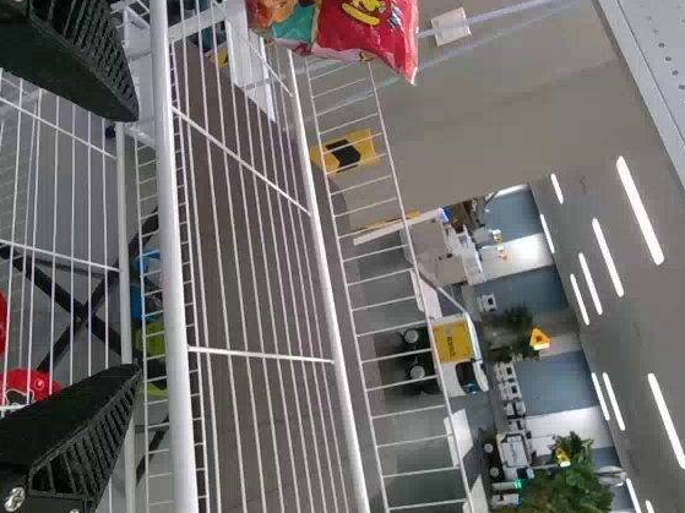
At what distance from the camera does pixel <250, 4> appear? Use meters.

around 0.48 metres

Can you estimate how far pixel <250, 4> is from pixel <610, 59>? Use meters.

around 1.38 metres

So how far away from us is pixel <597, 500> in this picture? Use meters.

around 7.18 metres

Given 3 metres, is pixel <610, 59> nearer the camera than that?

yes

